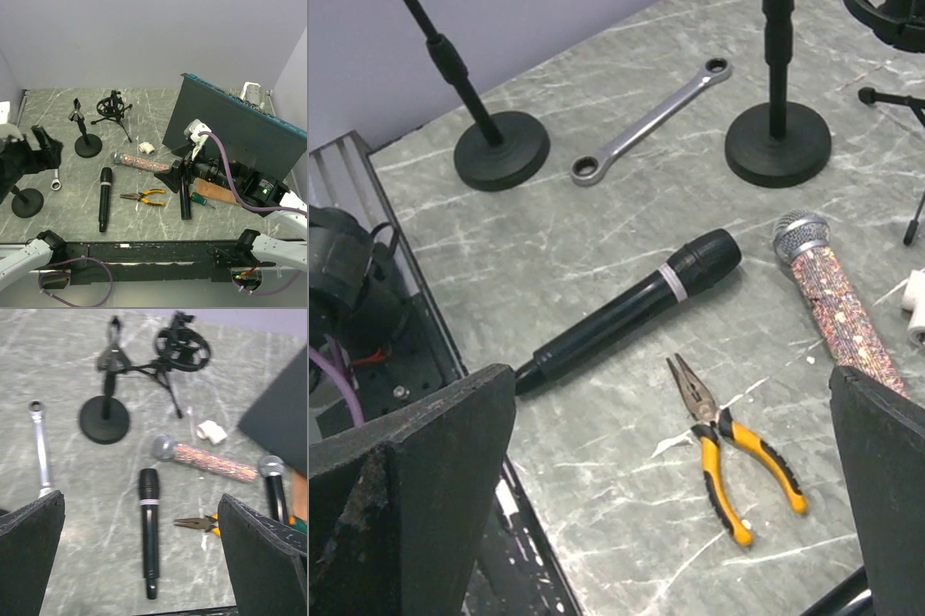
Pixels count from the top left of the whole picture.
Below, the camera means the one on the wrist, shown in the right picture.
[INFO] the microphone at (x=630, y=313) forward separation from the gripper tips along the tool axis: 0.225 m
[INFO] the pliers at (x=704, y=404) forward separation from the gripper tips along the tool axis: 0.149 m
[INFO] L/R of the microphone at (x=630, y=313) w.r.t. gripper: left
